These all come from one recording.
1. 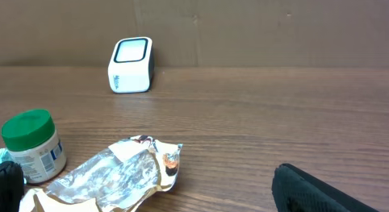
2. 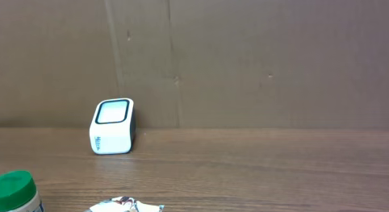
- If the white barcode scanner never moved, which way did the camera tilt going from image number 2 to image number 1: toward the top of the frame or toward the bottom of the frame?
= toward the bottom of the frame
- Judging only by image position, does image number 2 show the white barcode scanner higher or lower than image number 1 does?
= lower
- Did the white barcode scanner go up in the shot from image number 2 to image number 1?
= yes
